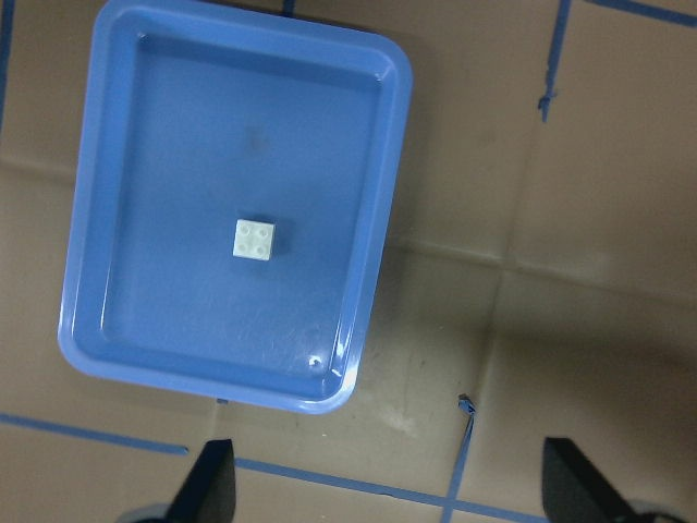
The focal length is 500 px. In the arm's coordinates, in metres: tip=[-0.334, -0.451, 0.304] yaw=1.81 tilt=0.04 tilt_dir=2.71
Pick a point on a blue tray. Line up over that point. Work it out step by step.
Blue tray: at (229, 114)
Where the gripper would land: (360, 302)
Offset right in the image ≈ -0.114 m
Offset up in the image ≈ 0.168 m
Image right, in the arm's axes = (cos(yaw), sin(yaw)) = (cos(1.81), sin(1.81)) = (-0.237, 0.972)
Image up, in the arm's axes = (-sin(yaw), cos(yaw)) = (-0.972, -0.237)
Move = offset right × image right + offset up × image up = -0.114 × (-0.237, 0.972) + 0.168 × (-0.972, -0.237) = (-0.136, -0.151) m
New position = tip + move = (-0.334, -0.451) + (-0.136, -0.151) = (-0.470, -0.602) m
Length of the move = √((-0.136)² + (-0.151)²) = 0.203 m
Lined up before moving (within 0.02 m)? 0.203 ≥ 0.02, so no
